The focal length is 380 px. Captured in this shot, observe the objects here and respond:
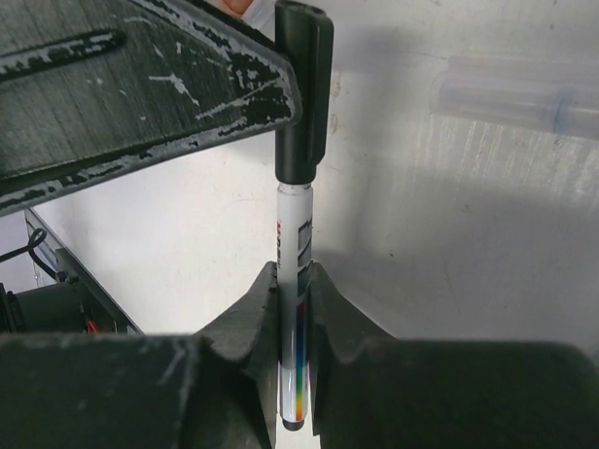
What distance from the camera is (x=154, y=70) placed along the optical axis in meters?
0.073

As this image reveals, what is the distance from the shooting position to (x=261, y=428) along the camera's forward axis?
0.072 metres

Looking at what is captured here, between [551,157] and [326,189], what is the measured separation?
0.073 meters

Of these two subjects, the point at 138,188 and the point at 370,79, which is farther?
the point at 138,188

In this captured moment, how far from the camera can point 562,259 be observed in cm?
9.2

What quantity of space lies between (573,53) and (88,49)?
10.2 cm

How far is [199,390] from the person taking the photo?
37 millimetres

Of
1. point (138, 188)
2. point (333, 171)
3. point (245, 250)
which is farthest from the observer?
point (138, 188)

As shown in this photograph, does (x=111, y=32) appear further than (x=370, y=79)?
No

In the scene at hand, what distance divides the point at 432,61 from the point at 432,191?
3.7cm

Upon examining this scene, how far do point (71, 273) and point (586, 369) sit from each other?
0.487 m

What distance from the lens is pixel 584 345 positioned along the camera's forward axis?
0.092 meters

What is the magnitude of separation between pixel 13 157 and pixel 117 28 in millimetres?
33

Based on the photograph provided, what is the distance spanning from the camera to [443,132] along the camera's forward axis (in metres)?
0.108

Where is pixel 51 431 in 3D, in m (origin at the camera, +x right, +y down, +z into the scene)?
(-0.019, 0.016, 0.029)

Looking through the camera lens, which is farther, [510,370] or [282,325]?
[282,325]

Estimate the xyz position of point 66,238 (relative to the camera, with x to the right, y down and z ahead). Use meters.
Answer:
(-0.278, 0.017, 0.448)

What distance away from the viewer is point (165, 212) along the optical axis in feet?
0.797

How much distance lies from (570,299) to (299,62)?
8.6 centimetres

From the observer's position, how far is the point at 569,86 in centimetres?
8.6

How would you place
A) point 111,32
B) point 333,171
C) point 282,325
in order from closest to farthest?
point 111,32, point 282,325, point 333,171

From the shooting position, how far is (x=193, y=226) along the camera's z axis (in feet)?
0.725

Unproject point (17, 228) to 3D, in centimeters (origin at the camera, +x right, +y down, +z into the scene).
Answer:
(-46.4, 0.7, 61.7)
